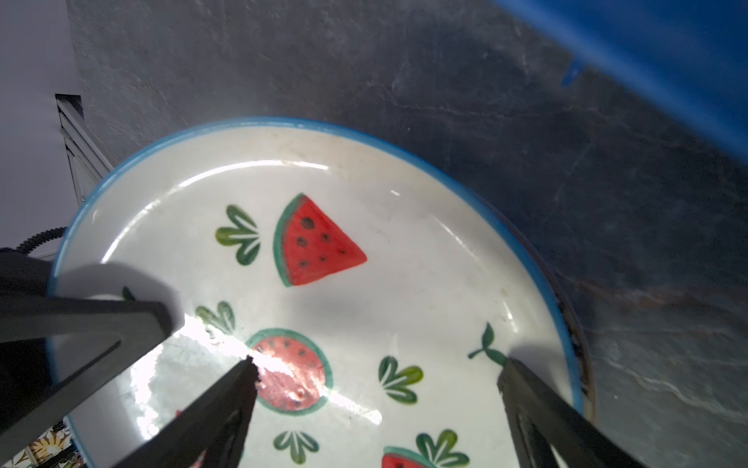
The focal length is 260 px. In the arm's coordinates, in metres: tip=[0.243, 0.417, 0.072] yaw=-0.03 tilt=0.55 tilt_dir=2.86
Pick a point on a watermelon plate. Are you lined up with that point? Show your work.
Watermelon plate: pixel (294, 369)
Going straight down, the gripper lands at: (386, 358)
Offset right in the image ≈ -0.035 m
Offset up in the image ≈ -0.010 m
Image right, in the arm's axes = (cos(yaw), sin(yaw)) = (cos(-0.03), sin(-0.03)) = (1.000, -0.030)
Image up, in the arm's axes = (-sin(yaw), cos(yaw)) = (0.030, 1.000)
Move = offset right × image right + offset up × image up = -0.035 × (1.000, -0.030) + (-0.010) × (0.030, 1.000) = (-0.035, -0.009) m
Target = tip + move = (0.243, 0.417) + (-0.035, -0.009) = (0.208, 0.408) m
Distance to move = √((-0.035)² + (-0.009)²) = 0.036 m
Lined up (within 0.02 m)? 0.036 ≥ 0.02, so no
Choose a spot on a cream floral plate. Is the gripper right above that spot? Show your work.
Cream floral plate: pixel (318, 256)
Going straight down, the gripper lands at: (386, 358)
Offset right in the image ≈ -0.026 m
Offset up in the image ≈ 0.036 m
Image right, in the arm's axes = (cos(yaw), sin(yaw)) = (cos(-0.03), sin(-0.03)) = (1.000, -0.030)
Image up, in the arm's axes = (-sin(yaw), cos(yaw)) = (0.030, 1.000)
Move = offset right × image right + offset up × image up = -0.026 × (1.000, -0.030) + 0.036 × (0.030, 1.000) = (-0.025, 0.037) m
Target = tip + move = (0.243, 0.417) + (-0.025, 0.037) = (0.218, 0.454) m
Distance to move = √((-0.025)² + 0.037²) = 0.045 m
Lined up (within 0.02 m)? 0.045 ≥ 0.02, so no
